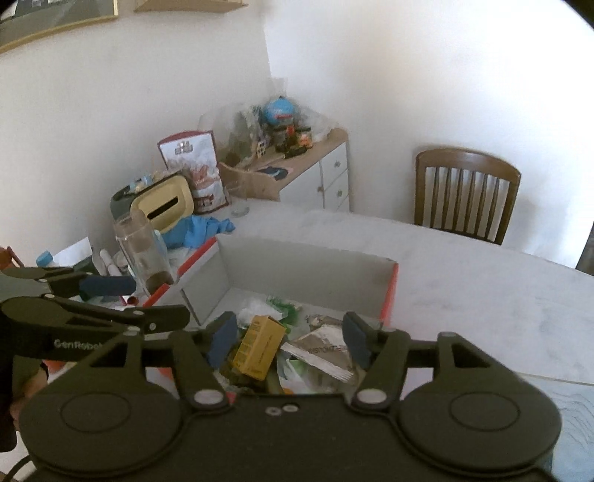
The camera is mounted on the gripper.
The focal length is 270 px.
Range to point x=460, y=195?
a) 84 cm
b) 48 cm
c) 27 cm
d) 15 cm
a) 84 cm
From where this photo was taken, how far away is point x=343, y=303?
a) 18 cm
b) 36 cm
b) 36 cm
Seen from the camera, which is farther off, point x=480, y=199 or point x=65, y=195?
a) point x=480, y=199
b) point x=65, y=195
a) point x=480, y=199
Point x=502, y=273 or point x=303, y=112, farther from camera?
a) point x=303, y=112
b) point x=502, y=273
a) point x=303, y=112
